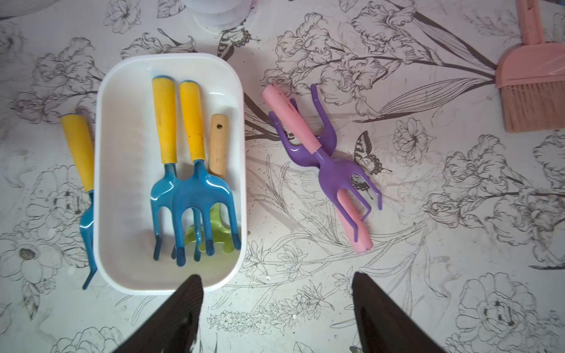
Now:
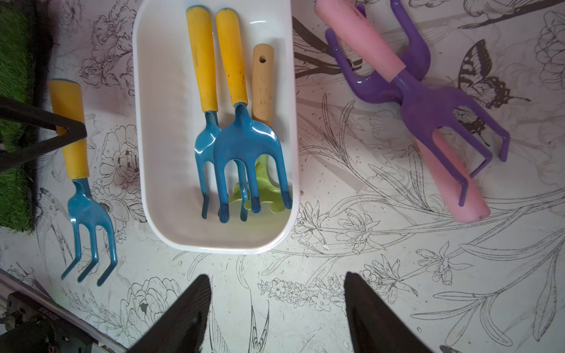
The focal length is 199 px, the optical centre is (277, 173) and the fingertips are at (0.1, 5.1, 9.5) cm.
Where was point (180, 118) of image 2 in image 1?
[137, 164]
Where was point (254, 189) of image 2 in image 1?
[208, 233]
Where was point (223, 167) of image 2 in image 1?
[181, 214]
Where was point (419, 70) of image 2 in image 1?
[330, 147]
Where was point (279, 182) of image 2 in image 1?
[230, 225]
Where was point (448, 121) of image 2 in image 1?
[347, 184]
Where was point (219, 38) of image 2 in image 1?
[182, 104]
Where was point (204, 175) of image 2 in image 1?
[158, 218]
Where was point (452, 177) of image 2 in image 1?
[348, 223]
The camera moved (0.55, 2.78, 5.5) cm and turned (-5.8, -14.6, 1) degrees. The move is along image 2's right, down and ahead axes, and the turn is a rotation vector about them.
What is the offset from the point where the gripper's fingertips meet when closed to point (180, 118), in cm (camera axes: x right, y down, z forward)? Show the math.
In image 1: (137, 164)
Lens distortion: small, but non-square pixels can throw off triangulation
Estimated depth ≈ 25.0 cm
Right of the camera ≈ -12.1 cm
Down from the camera ≈ -6.4 cm
Offset = (right, down, depth) - fingertips = (-12.1, -6.4, 25.0) - (0.1, 5.1, 9.5) = (-12.2, -11.5, 15.5) cm
Is that point where the fingertips would close? no
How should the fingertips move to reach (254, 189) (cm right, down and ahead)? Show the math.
In image 1: (208, 233)
Lens distortion: small, but non-square pixels can throw off triangulation
Estimated depth ≈ 20.2 cm
Right of the camera = (x - centre x) × depth / focal length = (254 - 277) × 20.2 / 199 = -2.3 cm
Down from the camera = (y - centre y) × depth / focal length = (189 - 173) × 20.2 / 199 = 1.6 cm
Offset = (right, down, depth) - fingertips = (-2.3, 1.6, 20.2) - (0.1, 5.1, 9.5) = (-2.4, -3.5, 10.7) cm
Is that point where the fingertips would close? no
